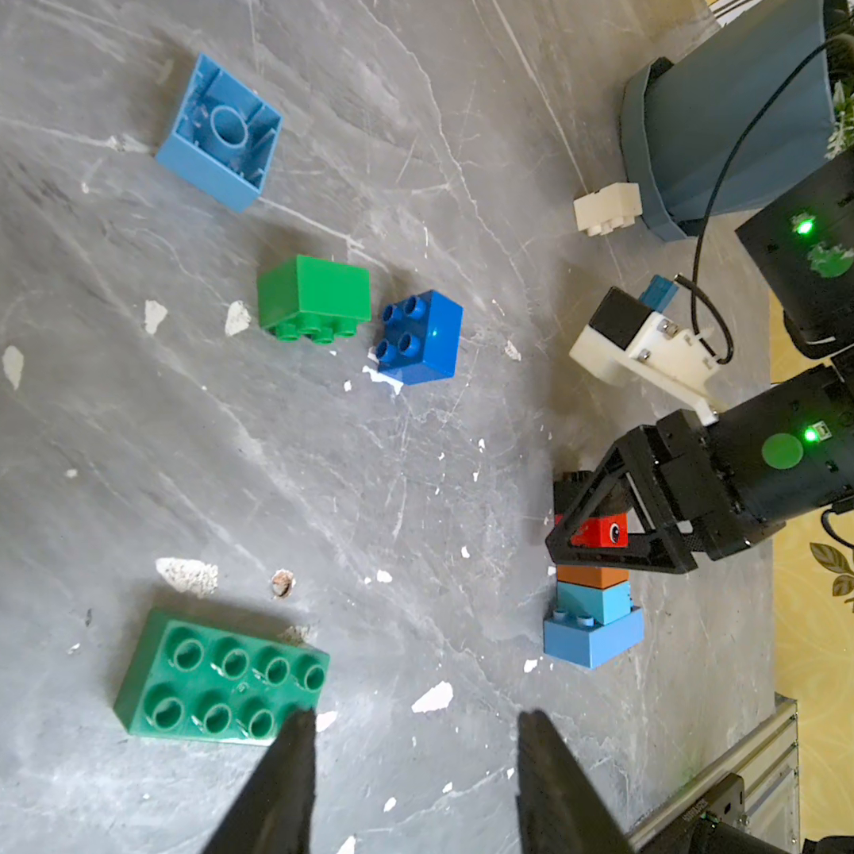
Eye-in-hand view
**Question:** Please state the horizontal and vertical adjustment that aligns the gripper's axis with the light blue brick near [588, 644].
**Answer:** right: 0.101 metres, down: 0.142 metres

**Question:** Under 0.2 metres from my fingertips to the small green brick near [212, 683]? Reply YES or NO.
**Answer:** YES

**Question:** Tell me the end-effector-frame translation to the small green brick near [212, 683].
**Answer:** left: 0.064 metres, down: 0.055 metres, forward: 0.058 metres

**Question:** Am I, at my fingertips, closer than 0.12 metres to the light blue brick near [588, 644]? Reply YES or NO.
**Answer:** NO

